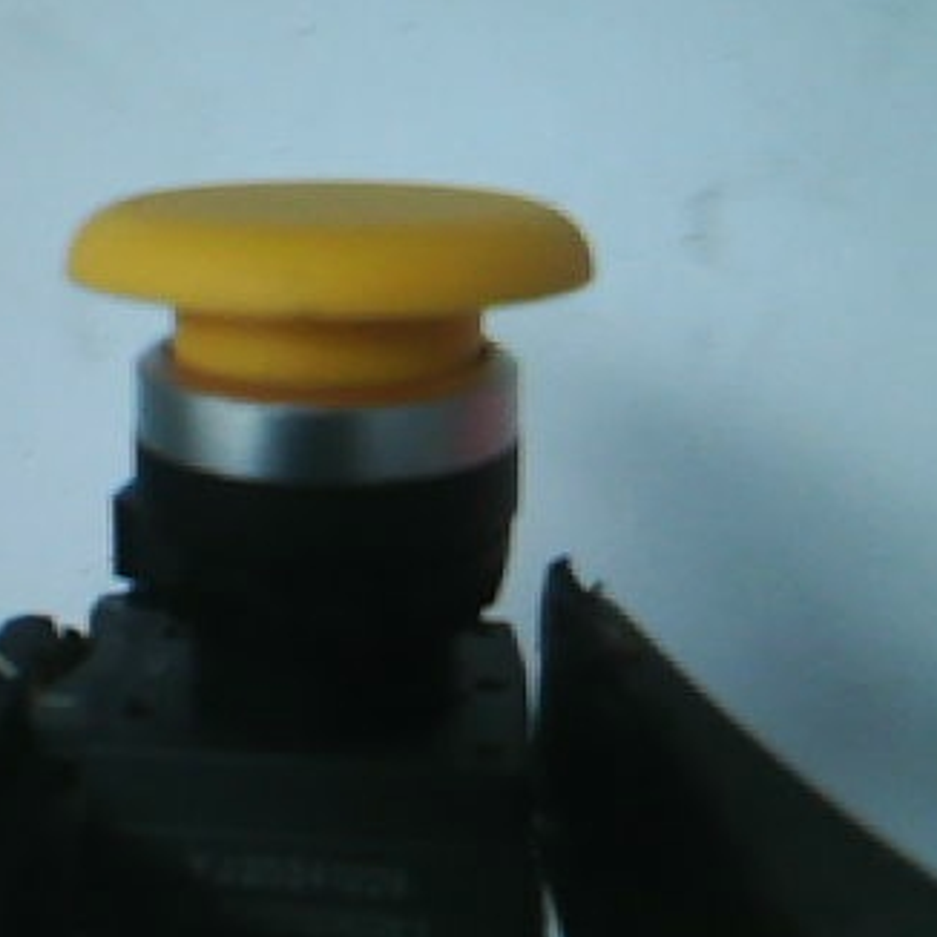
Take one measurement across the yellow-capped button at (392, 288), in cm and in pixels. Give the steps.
Real size ≈ 3.3 cm
Edge pixels: (96, 288), (570, 288)
Size in the image = 570 − 96 = 474 px
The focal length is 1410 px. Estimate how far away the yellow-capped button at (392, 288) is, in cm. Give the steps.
Depth = focal length × real size ÷ size in the image = 1410 × 3.3 ÷ 474 = 9.8 cm
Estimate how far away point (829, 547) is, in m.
0.27
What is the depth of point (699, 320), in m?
0.28
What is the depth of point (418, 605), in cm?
9.9
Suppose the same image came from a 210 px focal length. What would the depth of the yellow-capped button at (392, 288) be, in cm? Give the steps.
Depth = focal length × real size ÷ size in the image = 210 × 3.3 ÷ 474 = 1.5 cm
